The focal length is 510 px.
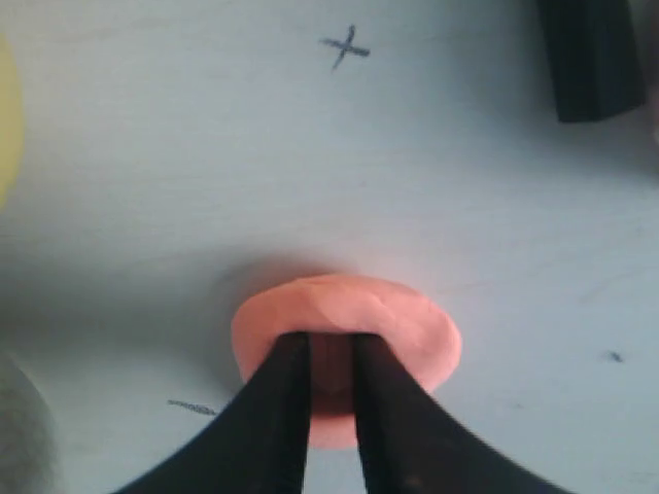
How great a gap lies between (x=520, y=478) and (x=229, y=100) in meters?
0.090

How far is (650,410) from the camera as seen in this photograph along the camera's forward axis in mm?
141

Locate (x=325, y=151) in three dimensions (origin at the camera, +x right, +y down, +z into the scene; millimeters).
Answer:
(0, -17, 117)

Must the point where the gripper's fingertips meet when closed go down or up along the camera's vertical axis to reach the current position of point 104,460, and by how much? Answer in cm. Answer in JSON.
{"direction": "down", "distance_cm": 3.7}

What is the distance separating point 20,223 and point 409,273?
9.7cm

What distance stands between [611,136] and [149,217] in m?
0.108

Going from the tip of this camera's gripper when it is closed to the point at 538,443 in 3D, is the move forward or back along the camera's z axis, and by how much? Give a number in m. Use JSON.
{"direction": "forward", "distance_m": 0.027}

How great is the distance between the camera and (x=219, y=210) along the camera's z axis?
12.4 centimetres

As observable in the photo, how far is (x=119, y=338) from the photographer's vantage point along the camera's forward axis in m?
0.139

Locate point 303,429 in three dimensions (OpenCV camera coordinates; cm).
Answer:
(-0.5, 4.0, 10.0)

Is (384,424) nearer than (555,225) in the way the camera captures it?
Yes

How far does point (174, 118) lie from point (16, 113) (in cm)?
3.2

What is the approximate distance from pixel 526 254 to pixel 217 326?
0.267 ft

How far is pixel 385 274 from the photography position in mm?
129

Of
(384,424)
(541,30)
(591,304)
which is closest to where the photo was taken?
(384,424)

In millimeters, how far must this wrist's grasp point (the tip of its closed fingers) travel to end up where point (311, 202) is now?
40

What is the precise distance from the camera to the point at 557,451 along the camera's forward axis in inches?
5.83

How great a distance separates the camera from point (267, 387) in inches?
3.53

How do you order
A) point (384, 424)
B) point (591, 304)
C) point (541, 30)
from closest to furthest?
point (384, 424)
point (541, 30)
point (591, 304)

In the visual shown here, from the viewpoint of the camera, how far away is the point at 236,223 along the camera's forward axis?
0.125 meters

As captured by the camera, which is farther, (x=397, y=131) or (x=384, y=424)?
(x=397, y=131)

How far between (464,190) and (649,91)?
41 mm

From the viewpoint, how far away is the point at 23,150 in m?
0.116

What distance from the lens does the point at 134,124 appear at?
11.6 centimetres

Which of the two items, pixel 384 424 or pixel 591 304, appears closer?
pixel 384 424

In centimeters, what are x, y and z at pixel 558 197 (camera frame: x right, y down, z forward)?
(5.4, -0.7, 11.9)

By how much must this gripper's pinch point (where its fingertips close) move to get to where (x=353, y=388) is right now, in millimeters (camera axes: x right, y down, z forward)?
(5, 5, 1)
